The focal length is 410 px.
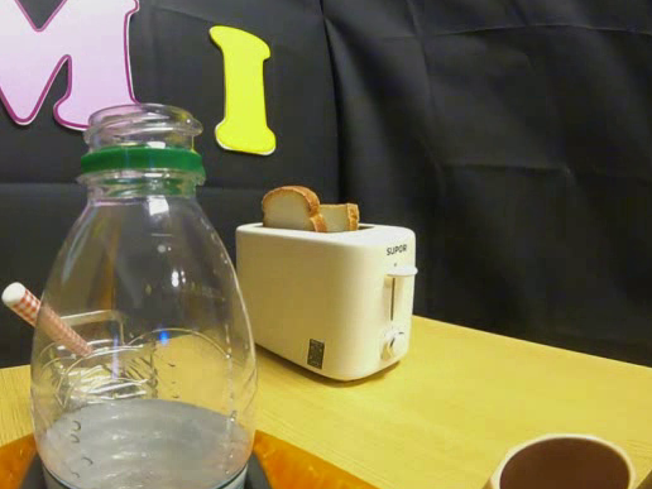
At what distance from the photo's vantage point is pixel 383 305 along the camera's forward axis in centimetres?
39.6

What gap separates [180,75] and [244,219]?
12.06 inches

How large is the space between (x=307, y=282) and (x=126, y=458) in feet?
1.09

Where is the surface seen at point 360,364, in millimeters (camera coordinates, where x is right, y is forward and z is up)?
(40, 392, -130)

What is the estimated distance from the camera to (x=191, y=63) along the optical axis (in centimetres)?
62.3

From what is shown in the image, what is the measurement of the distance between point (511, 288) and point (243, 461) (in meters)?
0.90

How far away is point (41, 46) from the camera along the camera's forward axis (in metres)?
0.40

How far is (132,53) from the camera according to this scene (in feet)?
1.73

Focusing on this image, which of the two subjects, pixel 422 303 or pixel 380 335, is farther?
pixel 422 303

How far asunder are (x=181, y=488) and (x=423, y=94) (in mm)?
1027

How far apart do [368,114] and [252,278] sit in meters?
0.70

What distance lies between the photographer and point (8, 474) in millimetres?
73

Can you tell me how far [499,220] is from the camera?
2.901 feet

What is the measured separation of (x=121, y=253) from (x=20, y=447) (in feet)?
0.28

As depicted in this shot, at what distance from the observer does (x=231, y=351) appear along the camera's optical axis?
3.77 inches

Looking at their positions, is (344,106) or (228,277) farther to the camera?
(344,106)

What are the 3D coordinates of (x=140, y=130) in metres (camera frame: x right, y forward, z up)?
(-0.043, 0.090, 0.033)

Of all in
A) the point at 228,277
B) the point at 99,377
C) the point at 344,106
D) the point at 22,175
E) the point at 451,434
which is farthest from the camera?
the point at 344,106

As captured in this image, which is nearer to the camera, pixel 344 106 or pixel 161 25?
pixel 161 25

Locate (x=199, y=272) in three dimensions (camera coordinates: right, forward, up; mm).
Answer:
(-29, 92, -7)

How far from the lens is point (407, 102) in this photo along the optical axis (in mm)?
959

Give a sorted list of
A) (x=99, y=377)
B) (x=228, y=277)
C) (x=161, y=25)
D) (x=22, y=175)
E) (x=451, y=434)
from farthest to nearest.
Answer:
(x=161, y=25)
(x=22, y=175)
(x=451, y=434)
(x=228, y=277)
(x=99, y=377)

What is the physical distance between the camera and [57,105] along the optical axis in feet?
1.41
